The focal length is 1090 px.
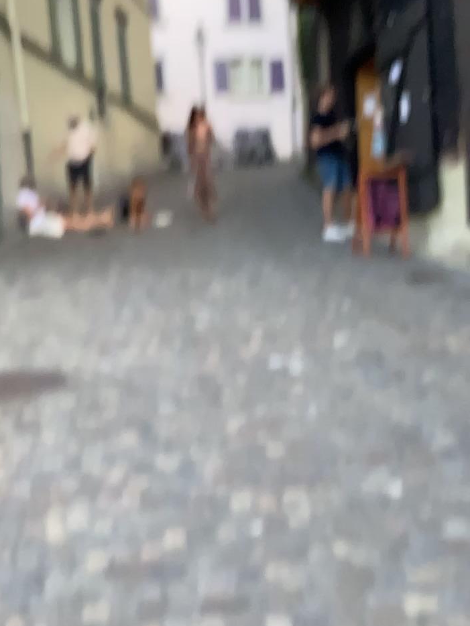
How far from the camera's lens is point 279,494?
430 centimetres

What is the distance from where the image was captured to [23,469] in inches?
190

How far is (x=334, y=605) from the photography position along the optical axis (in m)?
3.22

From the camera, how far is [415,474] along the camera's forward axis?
4.45m

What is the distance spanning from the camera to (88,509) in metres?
4.24

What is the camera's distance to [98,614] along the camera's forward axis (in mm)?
3244
